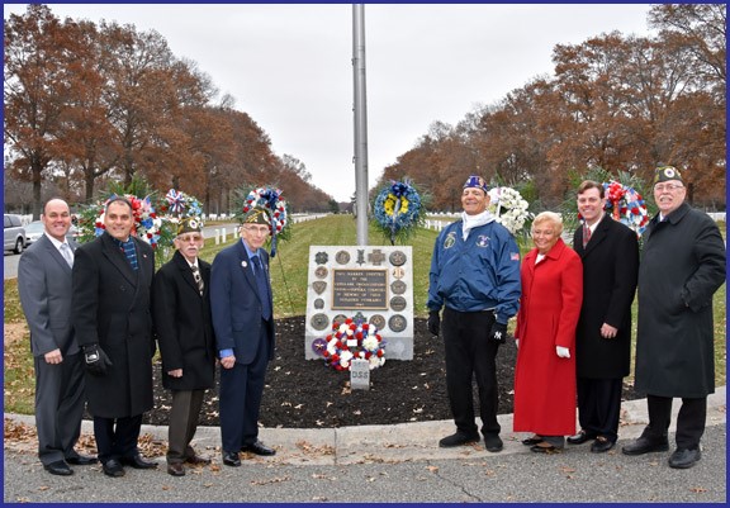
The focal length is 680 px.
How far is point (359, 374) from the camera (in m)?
6.801
